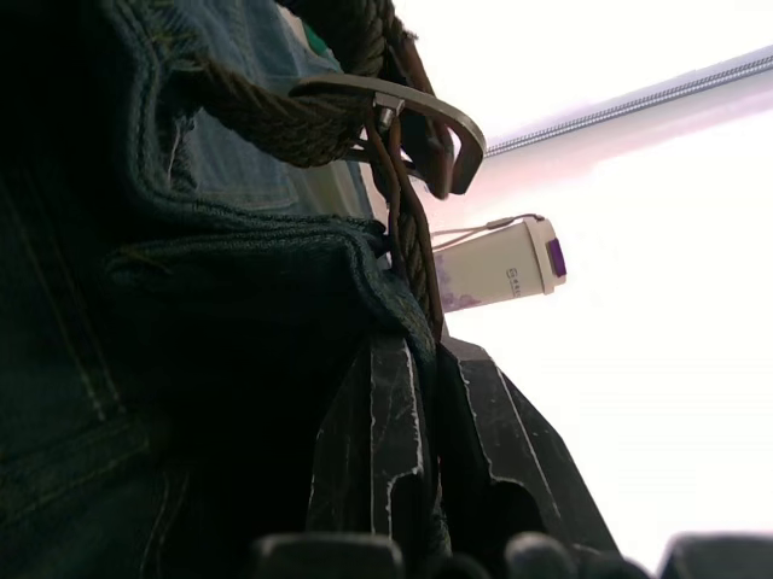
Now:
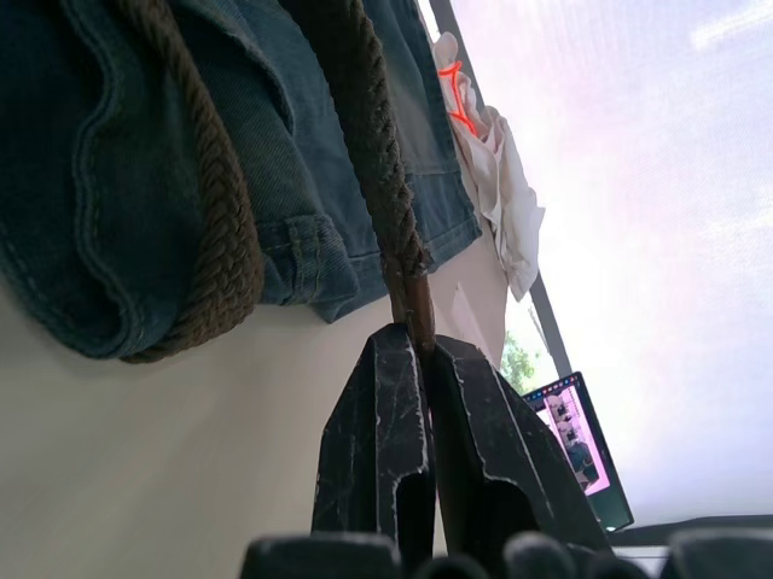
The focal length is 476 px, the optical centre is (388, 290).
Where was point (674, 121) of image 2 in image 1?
[650, 440]
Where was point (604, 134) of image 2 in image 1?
[584, 444]
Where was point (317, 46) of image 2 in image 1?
on the gripper
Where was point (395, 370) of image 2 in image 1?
on the gripper
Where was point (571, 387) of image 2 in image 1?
out of view
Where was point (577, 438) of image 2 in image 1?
out of view
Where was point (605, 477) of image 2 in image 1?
out of view
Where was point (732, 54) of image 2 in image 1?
[694, 388]
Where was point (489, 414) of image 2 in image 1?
on the gripper
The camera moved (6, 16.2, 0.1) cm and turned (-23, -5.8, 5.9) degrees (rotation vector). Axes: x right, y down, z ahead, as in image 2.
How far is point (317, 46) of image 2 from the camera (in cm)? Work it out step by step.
In image 1: it moves with the camera, so can't triangulate
Depth by eye ≈ 8.1 cm
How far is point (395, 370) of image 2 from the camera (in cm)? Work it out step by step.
In image 1: it moves with the camera, so can't triangulate
Depth by eye ≈ 7.5 cm
